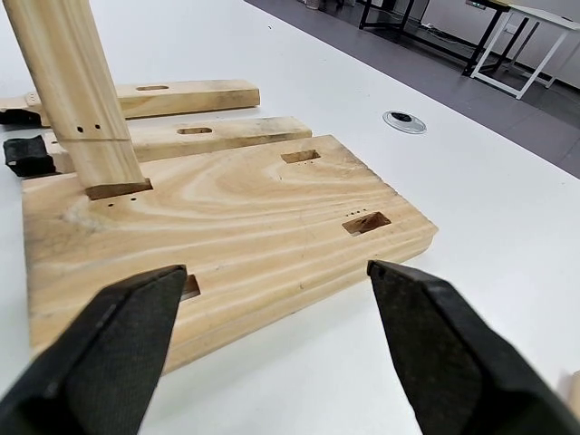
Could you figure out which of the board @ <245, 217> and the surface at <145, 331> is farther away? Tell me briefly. It would be the board @ <245, 217>.
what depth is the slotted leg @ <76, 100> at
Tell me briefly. The camera is 13.6 centimeters from the slotted leg @ <76, 100>.
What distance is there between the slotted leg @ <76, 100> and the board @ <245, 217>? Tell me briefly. It comes to 10.3 centimeters.
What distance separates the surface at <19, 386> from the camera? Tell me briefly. 4.7 centimeters or so.
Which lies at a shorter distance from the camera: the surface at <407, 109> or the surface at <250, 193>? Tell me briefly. The nearer one is the surface at <250, 193>.
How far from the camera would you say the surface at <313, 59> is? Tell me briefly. Depth: 43.7 centimeters.
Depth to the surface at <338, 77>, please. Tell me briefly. Roughly 40.8 centimeters.
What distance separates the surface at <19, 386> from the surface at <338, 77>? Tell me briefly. 46.6 centimeters or so.
